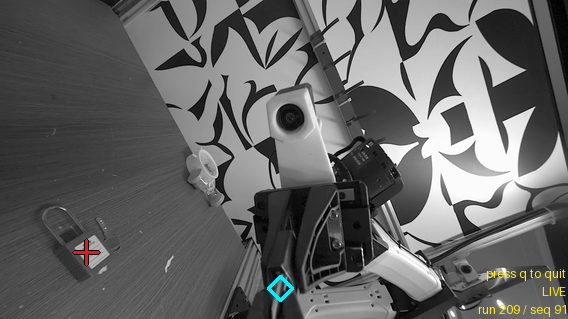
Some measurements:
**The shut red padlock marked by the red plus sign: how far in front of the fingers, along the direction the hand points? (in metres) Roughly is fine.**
0.13

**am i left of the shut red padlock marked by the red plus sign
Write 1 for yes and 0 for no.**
0

